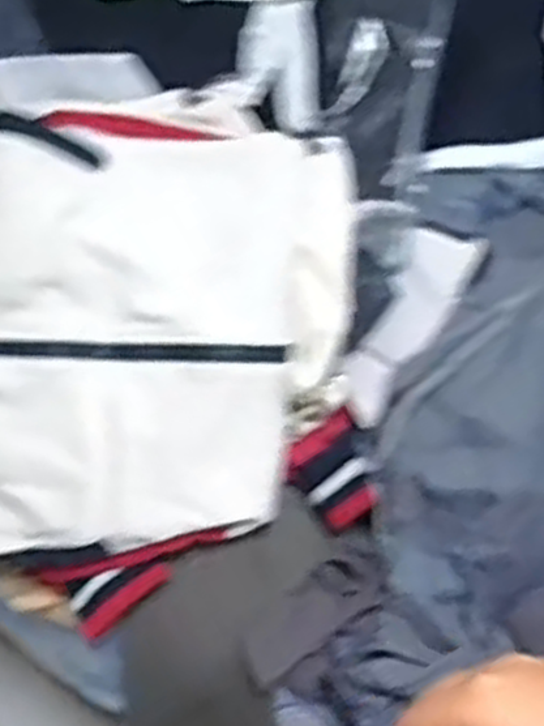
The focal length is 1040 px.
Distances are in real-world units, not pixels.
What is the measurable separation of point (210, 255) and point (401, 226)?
15.6 centimetres

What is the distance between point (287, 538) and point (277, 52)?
40.9cm

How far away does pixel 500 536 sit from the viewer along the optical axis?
820 mm

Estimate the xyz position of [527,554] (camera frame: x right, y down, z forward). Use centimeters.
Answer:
(20.0, 15.1, 82.4)

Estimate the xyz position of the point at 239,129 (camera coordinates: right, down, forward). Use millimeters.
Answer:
(-28, -193, 877)

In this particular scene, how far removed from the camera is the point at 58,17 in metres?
0.934

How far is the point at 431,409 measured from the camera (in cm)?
80.8

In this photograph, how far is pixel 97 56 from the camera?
89.9 centimetres

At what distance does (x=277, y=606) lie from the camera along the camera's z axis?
867 mm

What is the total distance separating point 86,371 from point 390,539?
0.281m

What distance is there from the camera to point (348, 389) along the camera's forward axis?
83.8cm

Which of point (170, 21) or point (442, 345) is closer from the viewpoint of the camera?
point (442, 345)

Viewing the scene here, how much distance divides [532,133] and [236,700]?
0.556m

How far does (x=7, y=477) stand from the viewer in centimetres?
84.7

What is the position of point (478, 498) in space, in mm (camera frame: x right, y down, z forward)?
(159, 105, 815)

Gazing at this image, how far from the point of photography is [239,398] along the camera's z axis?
83.2cm

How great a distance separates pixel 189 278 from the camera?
840mm

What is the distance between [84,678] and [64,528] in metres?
0.262

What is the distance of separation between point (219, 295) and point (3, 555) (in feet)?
0.920
